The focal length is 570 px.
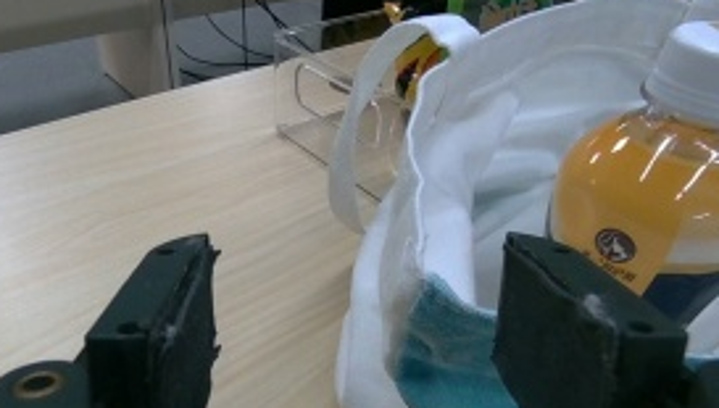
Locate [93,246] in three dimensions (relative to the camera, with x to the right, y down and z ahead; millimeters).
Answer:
(-157, 25, 324)

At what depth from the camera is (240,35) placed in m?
2.214

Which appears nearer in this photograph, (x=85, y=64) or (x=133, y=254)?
(x=133, y=254)

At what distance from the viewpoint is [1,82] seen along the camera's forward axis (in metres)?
1.958

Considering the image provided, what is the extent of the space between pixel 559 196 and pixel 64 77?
2210mm

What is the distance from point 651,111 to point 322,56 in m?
0.303

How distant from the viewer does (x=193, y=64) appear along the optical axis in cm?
215.2

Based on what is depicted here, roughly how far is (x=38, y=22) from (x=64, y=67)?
0.795m

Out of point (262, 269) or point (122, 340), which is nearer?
point (122, 340)

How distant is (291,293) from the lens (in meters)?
0.306

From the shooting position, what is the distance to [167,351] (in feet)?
0.225

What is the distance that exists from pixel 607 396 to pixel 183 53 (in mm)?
2313

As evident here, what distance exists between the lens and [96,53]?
2.197m

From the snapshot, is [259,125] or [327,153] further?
[259,125]

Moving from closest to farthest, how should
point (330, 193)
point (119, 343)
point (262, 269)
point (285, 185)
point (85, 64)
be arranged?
point (119, 343), point (330, 193), point (262, 269), point (285, 185), point (85, 64)

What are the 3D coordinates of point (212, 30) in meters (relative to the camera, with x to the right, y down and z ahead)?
(-0.568, -0.663, 2.181)

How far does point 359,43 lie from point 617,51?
20.4 centimetres

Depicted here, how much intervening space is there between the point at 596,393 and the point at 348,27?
41.4 cm

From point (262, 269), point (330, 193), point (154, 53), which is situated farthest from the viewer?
point (154, 53)

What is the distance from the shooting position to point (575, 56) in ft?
1.043

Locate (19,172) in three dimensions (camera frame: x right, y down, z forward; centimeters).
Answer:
(-23.7, -2.2, 38.1)

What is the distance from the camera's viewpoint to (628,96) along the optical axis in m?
0.337

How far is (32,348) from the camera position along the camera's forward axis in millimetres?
258
